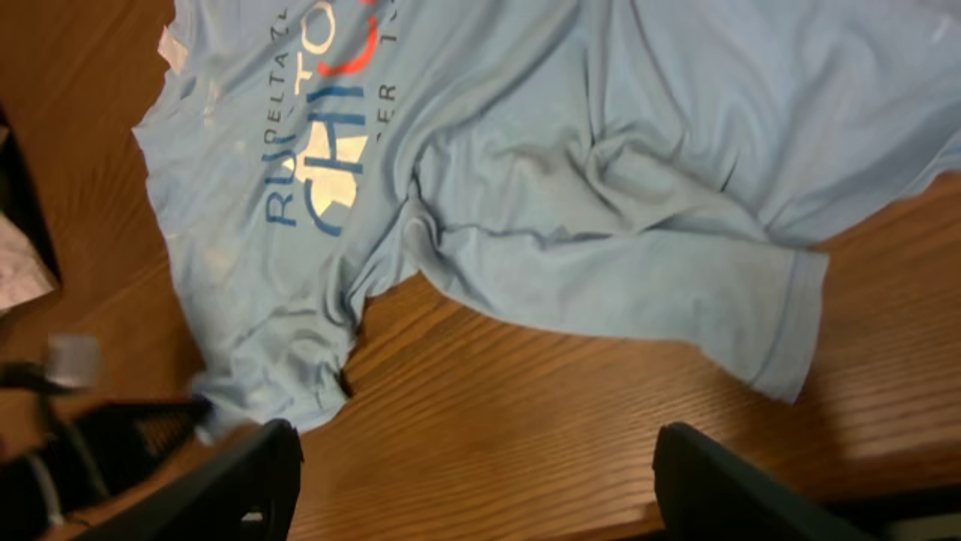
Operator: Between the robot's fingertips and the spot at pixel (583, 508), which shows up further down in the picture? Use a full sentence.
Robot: In the picture, the spot at pixel (583, 508) appears further down.
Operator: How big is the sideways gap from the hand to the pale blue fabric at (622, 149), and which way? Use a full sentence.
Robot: To be in line with the pale blue fabric, the fingertips should slide 8.6 centimeters right.
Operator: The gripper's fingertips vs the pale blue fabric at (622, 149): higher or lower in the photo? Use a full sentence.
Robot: The gripper's fingertips are lower in the photo.
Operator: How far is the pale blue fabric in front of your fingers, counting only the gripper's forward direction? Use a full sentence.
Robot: The axial distance from the jaws to the pale blue fabric is 22.3 centimeters.
